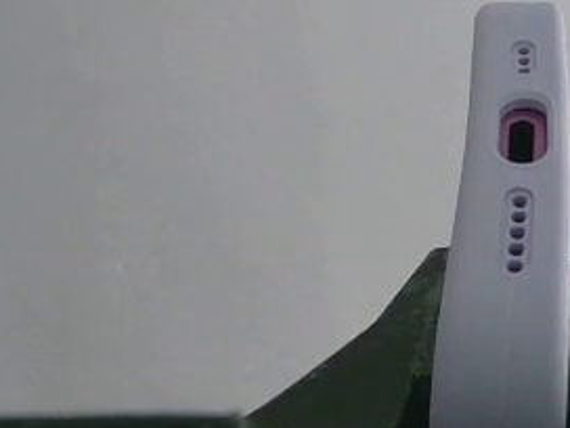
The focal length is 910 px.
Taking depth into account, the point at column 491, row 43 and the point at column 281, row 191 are 0.758 metres apart.
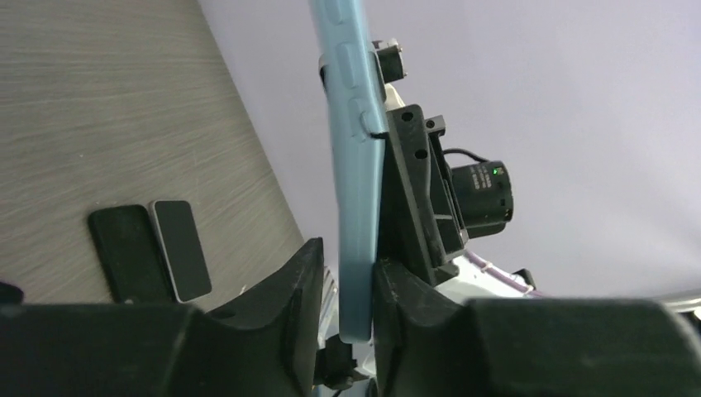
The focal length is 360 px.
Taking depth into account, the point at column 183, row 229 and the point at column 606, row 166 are 0.825 metres apart.
